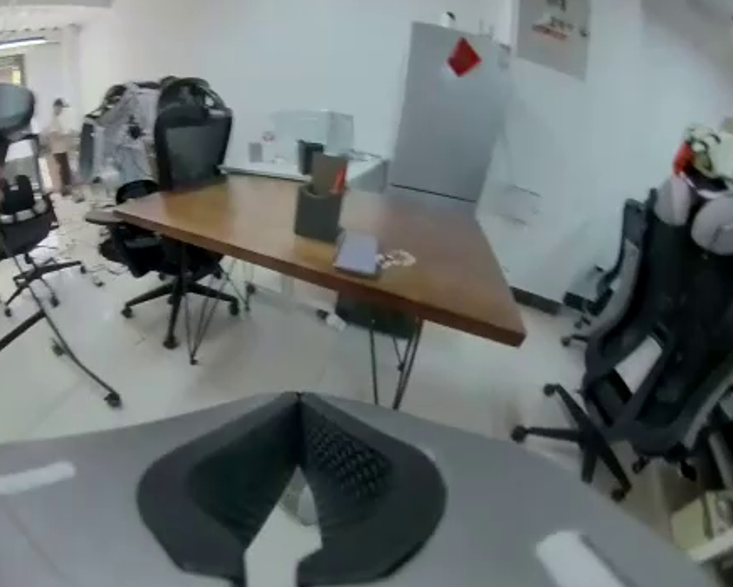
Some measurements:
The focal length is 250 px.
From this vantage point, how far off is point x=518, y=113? approximately 133.8 centimetres
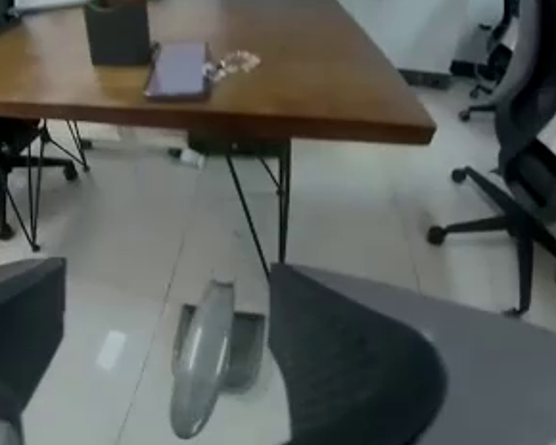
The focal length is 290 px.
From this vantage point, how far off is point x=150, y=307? approximately 87.0 centimetres
